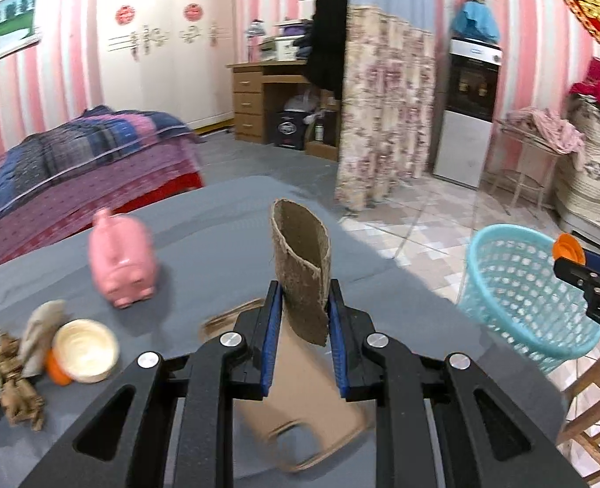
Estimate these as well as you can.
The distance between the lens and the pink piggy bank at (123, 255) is 21.6 centimetres.
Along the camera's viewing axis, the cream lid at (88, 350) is 17.1 centimetres out.
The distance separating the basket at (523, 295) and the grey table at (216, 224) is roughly 53.0 centimetres.
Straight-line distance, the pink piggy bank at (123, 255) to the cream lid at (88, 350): 9.7 centimetres.
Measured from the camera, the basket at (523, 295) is 36.1 centimetres away.
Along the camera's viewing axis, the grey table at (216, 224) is 35.1 centimetres out.
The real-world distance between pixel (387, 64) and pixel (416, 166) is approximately 75.2 centimetres.
